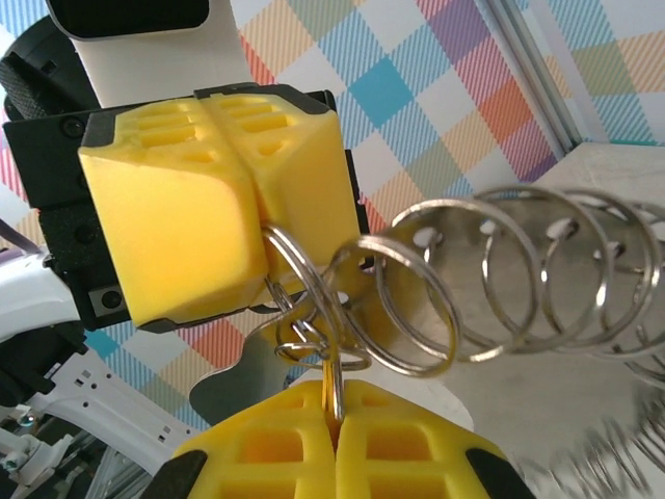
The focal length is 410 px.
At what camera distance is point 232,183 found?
60 millimetres

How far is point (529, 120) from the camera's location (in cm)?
77.9

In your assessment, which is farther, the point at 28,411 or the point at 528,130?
the point at 528,130

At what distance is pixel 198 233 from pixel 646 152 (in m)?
0.761

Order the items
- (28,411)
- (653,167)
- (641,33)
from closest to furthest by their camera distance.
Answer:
(28,411)
(641,33)
(653,167)

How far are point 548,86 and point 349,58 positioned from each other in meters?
0.371

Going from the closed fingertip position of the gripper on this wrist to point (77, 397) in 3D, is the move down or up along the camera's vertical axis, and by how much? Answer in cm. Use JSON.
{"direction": "down", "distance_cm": 11.1}

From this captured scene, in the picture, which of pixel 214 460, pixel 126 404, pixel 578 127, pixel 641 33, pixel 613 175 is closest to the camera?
pixel 214 460

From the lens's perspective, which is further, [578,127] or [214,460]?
[578,127]

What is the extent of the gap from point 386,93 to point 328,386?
706 mm

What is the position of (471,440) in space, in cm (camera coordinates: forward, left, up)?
(6.6, -2.3, -3.1)

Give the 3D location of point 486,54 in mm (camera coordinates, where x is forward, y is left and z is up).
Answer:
(725, -285, 351)

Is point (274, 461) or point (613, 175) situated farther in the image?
point (613, 175)

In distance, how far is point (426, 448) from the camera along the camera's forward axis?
0.231 feet

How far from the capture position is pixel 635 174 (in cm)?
59.5

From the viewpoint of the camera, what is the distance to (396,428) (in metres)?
0.071

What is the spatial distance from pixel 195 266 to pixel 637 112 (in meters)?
0.783

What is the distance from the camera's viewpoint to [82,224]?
0.401ft

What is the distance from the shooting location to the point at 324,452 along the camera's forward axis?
64 millimetres

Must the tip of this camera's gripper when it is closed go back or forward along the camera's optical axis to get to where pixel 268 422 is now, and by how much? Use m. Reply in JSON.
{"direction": "back", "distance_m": 0.020}

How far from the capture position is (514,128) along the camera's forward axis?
0.778m

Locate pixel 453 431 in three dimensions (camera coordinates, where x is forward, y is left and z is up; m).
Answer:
(0.069, -0.021, -0.031)

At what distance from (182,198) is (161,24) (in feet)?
0.306

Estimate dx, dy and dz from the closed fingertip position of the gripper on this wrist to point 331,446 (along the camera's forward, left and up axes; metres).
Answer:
(-0.027, 0.001, 0.003)

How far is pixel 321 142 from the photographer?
79 mm

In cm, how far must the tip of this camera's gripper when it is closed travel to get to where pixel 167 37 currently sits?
12.7
